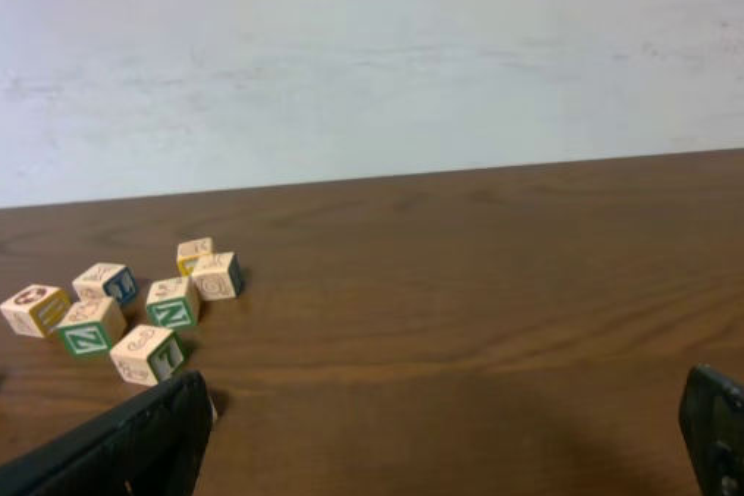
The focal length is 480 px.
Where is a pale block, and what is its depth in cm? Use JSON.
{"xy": [216, 273], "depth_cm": 39.2}
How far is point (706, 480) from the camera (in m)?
0.087
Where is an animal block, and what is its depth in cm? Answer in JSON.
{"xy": [34, 310], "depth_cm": 36.6}
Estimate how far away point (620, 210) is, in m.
0.507
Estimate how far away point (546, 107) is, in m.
0.586
